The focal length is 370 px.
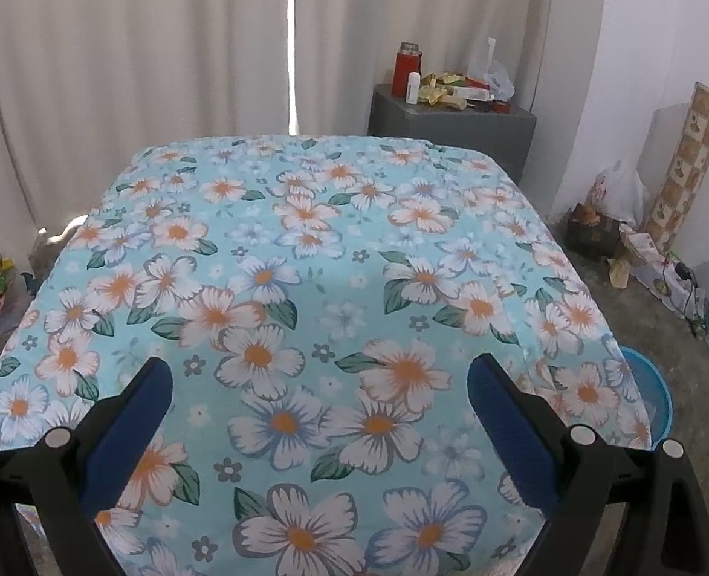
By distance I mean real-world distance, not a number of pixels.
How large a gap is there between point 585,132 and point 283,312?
1.399 m

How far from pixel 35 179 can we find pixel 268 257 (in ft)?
4.381

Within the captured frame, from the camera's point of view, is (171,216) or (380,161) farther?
(380,161)

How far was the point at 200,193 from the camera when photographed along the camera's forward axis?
0.436m

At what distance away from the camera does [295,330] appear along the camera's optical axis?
0.298m

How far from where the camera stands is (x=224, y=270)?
339 millimetres

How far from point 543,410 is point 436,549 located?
166mm

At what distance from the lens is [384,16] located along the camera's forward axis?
96.3 cm

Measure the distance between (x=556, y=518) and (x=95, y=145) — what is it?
1455 millimetres

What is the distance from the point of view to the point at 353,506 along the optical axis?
0.200 metres

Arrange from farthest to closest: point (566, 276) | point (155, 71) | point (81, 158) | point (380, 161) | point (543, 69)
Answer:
point (543, 69) > point (81, 158) > point (155, 71) > point (380, 161) > point (566, 276)

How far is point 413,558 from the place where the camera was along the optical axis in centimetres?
17.9

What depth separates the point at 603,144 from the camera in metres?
1.186

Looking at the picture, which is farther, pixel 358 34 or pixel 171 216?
pixel 358 34

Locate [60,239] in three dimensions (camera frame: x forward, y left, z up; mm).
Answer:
(1110, 1145, 167)

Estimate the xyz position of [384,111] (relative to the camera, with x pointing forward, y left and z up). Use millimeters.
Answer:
(1149, -109, 590)

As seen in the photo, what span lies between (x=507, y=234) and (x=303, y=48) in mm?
935

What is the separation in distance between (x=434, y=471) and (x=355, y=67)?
1.215m

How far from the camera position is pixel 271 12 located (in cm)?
87.4

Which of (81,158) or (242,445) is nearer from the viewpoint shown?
(242,445)

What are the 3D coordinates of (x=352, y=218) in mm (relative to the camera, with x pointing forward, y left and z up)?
(424, 2, 80)

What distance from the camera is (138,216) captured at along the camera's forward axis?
39.3cm

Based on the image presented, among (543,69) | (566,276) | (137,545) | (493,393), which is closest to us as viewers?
(493,393)
